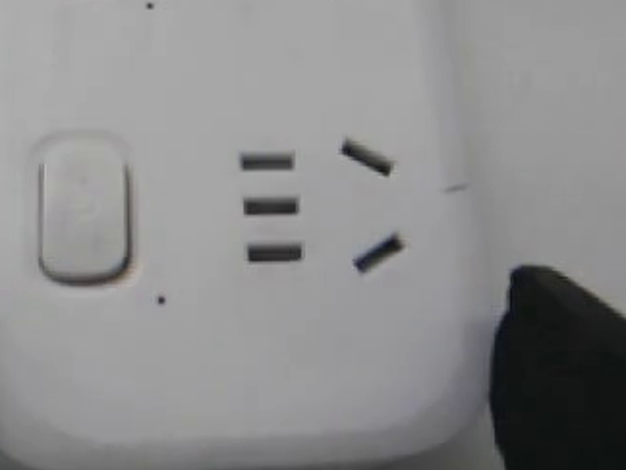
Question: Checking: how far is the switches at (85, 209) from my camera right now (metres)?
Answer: 0.122

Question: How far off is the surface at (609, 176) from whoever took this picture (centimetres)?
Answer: 17.3

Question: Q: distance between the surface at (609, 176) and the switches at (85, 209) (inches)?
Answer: 3.8

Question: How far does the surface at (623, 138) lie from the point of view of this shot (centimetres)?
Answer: 17.6

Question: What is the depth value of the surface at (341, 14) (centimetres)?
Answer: 13.9

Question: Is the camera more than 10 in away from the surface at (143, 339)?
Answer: Nope

